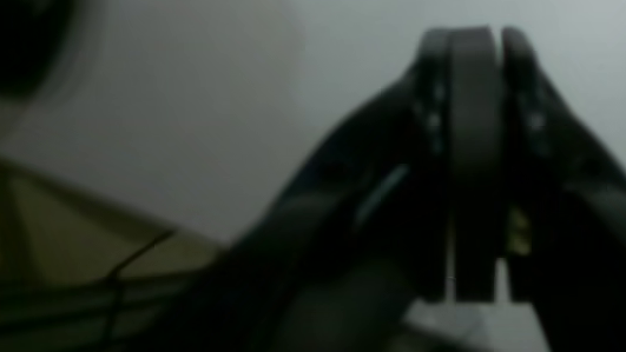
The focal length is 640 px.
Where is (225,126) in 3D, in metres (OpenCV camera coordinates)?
(-0.029, -0.018, 0.237)

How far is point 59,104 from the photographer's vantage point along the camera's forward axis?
0.946 ft

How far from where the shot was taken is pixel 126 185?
0.261 metres

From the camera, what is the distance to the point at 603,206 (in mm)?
72

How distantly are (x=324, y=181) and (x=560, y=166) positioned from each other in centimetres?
3.1

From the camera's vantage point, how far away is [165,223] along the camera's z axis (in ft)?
0.823

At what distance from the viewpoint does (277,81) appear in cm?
22.6

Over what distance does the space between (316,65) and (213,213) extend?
6.3 centimetres

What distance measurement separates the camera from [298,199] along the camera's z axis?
0.083m

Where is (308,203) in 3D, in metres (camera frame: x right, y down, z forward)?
(0.000, 0.003, 0.081)

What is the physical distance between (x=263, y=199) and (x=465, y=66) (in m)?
0.134

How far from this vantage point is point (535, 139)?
0.086m

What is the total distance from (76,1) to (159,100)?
2.71 inches

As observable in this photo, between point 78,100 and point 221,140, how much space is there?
7.6 centimetres

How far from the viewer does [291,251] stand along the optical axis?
2.91 inches

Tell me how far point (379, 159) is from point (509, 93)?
1.04 inches

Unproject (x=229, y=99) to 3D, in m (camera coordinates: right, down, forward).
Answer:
(-0.028, -0.027, 0.236)

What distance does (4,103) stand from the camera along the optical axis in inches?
12.26

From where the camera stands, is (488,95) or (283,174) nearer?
(488,95)
